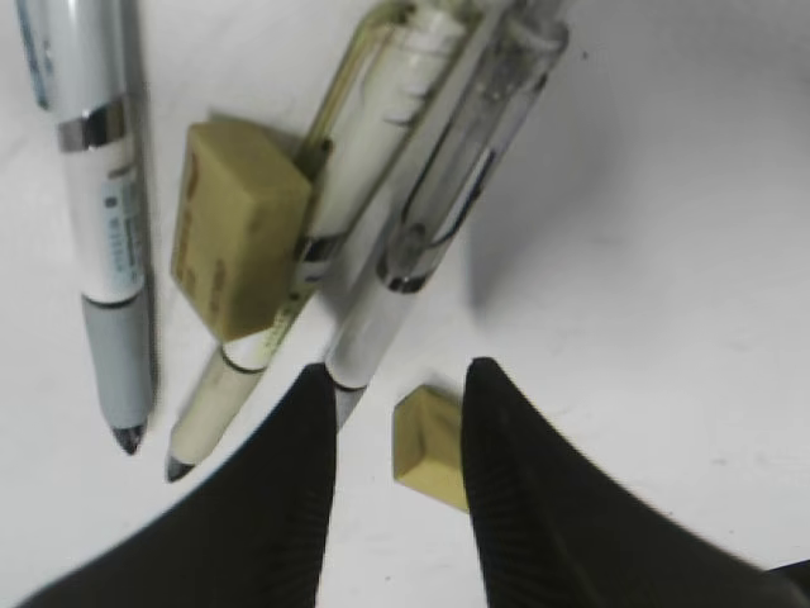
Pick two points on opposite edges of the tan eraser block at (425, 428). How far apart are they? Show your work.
Real size ≈ 2.5 cm
Edge pixels: (422, 386), (431, 495)
Size in pixels = sqrt((431 - 422)^2 + (495 - 386)^2) = 109 px
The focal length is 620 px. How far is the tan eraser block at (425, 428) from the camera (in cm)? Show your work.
Depth = focal length * real size / size in pixels = 620 * 2.5 / 109 = 14.2 cm
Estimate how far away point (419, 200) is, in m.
0.109
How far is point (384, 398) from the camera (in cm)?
15.5
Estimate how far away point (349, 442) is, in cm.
16.6
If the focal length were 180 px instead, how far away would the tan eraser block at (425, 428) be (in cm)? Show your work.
Depth = focal length * real size / size in pixels = 180 * 2.5 / 109 = 4.1 cm
